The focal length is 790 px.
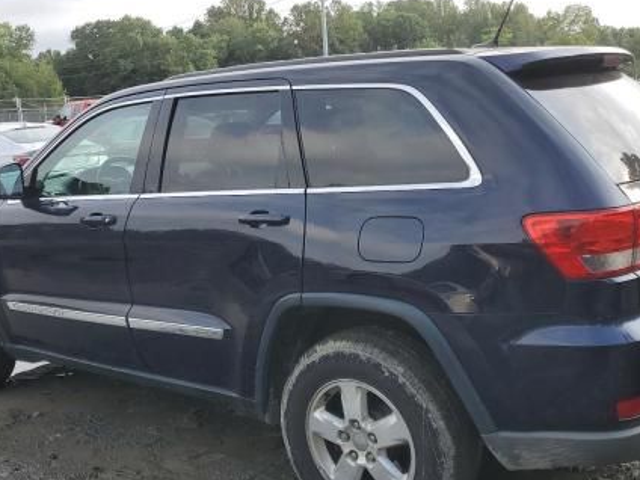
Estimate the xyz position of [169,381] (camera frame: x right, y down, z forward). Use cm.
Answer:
(-71, 67, 370)

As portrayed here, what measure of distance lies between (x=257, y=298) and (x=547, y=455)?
4.18 feet

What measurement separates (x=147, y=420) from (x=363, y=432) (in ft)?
5.94

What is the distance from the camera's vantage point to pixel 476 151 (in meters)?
2.72

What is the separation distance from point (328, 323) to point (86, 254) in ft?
4.82

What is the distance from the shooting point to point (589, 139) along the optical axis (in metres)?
2.72

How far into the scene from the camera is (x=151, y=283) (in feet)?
12.0

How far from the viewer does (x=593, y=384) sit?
250cm

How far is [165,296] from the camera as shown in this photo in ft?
11.8

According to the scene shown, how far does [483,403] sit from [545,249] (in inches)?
22.7

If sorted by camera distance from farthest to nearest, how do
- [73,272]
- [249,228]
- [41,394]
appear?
[41,394]
[73,272]
[249,228]

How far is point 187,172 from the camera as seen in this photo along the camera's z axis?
143 inches

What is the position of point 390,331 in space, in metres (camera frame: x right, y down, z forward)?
(0.26, 0.34, 2.95)

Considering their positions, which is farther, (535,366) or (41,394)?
(41,394)

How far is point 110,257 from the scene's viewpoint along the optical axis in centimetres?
383

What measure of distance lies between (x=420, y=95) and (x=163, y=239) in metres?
1.37

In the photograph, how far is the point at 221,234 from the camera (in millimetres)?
3326

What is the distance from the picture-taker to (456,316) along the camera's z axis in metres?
2.67

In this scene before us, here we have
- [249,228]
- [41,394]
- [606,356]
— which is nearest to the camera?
[606,356]

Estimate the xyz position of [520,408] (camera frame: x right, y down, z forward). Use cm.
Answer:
(67, 56, 261)

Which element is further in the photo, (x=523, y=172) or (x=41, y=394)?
(x=41, y=394)

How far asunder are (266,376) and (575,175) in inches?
59.0

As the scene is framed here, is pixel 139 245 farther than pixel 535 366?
Yes
